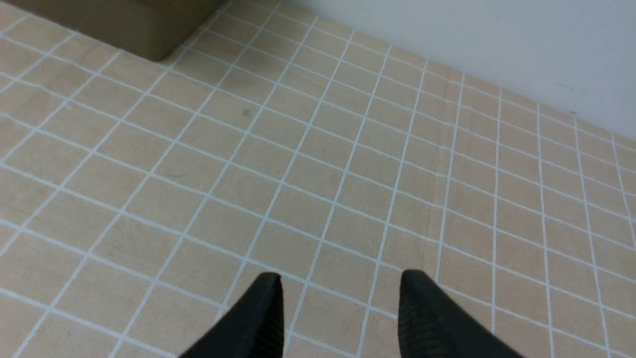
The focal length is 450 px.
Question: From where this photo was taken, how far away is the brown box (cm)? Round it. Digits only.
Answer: 40

